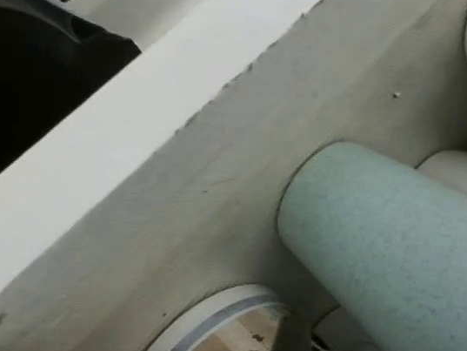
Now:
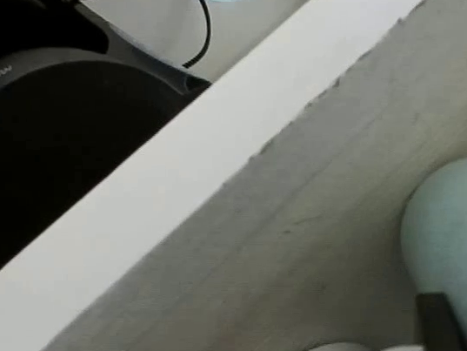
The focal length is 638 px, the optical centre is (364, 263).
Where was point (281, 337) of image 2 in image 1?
[197, 281]
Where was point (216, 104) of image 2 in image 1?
[142, 74]
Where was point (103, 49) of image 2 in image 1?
out of view
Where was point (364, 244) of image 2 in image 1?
[269, 201]
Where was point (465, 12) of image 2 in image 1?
[357, 7]
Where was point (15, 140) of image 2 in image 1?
out of view
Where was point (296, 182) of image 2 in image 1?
[213, 150]
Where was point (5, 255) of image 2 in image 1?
out of view
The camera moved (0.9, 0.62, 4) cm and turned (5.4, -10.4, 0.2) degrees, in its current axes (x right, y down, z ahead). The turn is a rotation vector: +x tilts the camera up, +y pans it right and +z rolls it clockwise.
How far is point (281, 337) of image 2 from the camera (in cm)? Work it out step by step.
Same point in image 1: (197, 281)
Lens distortion: small
Corrected for the turn = (197, 281) rotated by (-5.4, 10.4, -0.2) degrees = (316, 341)
Parallax in x = 316 − 281 = 35 px
Pixels from centre = 316 − 364 = -48 px
Depth = (focal length × move right − pixels from centre × move ahead) / parallax = (638 × 0.9 − (-48) × 4) / 35 = (574.2 − (-192)) / 35 = 766.2 / 35 = 21.9 cm
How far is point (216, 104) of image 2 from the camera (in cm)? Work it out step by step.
Same point in image 1: (142, 74)
Lens distortion: small
Corrected for the turn = (142, 74) rotated by (-5.4, 10.4, -0.2) degrees = (268, 145)
Parallax in x = 268 − 216 = 52 px
Pixels from centre = 268 − 364 = -96 px
Depth = (focal length × move right − pixels from centre × move ahead) / parallax = (638 × 0.9 − (-96) × 4) / 52 = (574.2 − (-384)) / 52 = 958.2 / 52 = 18.4 cm
